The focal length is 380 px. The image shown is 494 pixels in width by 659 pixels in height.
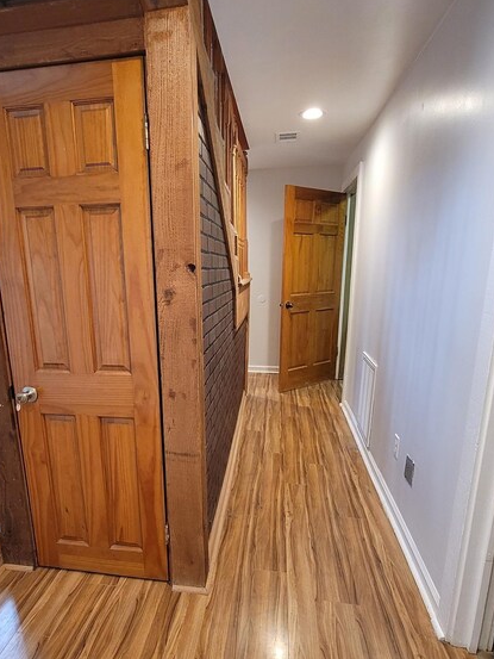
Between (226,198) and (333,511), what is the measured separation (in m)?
1.85

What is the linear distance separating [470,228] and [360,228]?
214cm

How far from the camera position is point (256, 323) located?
4941mm

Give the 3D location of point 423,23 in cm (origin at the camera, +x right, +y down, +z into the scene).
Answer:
(74, -130, 190)

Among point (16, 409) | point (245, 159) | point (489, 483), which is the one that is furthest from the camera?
point (245, 159)

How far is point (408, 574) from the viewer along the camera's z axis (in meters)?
1.70

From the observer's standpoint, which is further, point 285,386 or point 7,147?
point 285,386

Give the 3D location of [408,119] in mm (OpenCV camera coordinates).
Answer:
(845, -1093, 2288)

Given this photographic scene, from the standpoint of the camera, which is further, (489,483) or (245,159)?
(245,159)

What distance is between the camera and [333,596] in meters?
1.55

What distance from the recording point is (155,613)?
1.42m

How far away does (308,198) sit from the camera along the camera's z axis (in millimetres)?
4068

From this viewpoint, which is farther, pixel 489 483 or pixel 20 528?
pixel 20 528

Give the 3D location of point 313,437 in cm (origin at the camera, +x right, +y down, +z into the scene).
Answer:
(52, 91, 312)

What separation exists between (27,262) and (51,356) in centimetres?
38

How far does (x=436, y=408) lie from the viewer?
5.45ft

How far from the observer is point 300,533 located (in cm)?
195

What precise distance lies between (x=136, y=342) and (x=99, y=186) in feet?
1.88

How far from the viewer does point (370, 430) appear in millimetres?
2700

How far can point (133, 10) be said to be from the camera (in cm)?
133

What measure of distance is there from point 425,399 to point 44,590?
1.89 metres

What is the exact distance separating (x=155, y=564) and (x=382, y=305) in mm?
2055

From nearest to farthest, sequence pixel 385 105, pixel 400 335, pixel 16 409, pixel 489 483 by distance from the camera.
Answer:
pixel 489 483, pixel 16 409, pixel 400 335, pixel 385 105
